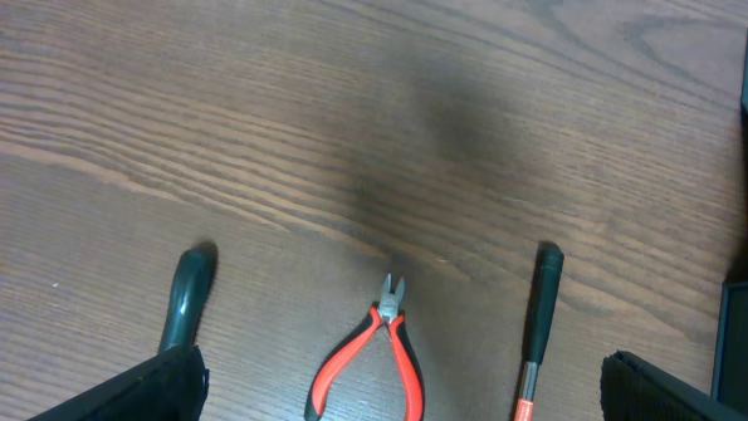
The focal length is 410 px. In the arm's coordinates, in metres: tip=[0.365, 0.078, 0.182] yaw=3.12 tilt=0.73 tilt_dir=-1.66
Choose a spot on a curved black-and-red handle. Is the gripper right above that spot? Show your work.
Curved black-and-red handle: pixel (347, 349)
Where the gripper would land: (385, 351)
Offset right in the picture ≈ -0.025 m
Offset up in the picture ≈ 0.000 m
Picture right, in the arm's axes = (cos(yaw), sin(yaw)) = (cos(3.12), sin(3.12)) = (-1.000, 0.022)
Picture up, in the arm's axes = (-sin(yaw), cos(yaw)) = (-0.022, -1.000)
Move = offset right × picture right + offset up × picture up = -0.025 × (-1.000, 0.022) + 0.000 × (-0.022, -1.000) = (0.025, -0.001) m
New position = tip + move = (0.365, 0.078) + (0.025, -0.001) = (0.390, 0.077) m
Distance to move = √(0.025² + (-0.001)²) = 0.025 m
Lined up (within 0.02 m)? 0.025 ≥ 0.02, so no
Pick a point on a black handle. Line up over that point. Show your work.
Black handle: pixel (551, 256)
Where the gripper would land: (385, 351)
Offset right in the picture ≈ 0.117 m
Offset up in the picture ≈ 0.066 m
Picture right, in the arm's axes = (cos(yaw), sin(yaw)) = (cos(3.12), sin(3.12)) = (-1.000, 0.022)
Picture up, in the arm's axes = (-sin(yaw), cos(yaw)) = (-0.022, -1.000)
Move = offset right × picture right + offset up × picture up = 0.117 × (-1.000, 0.022) + 0.066 × (-0.022, -1.000) = (-0.118, -0.063) m
New position = tip + move = (0.365, 0.078) + (-0.118, -0.063) = (0.247, 0.015) m
Distance to move = √((-0.118)² + (-0.063)²) = 0.134 m
Lined up before moving (within 0.02 m)? 0.134 ≥ 0.02, so no
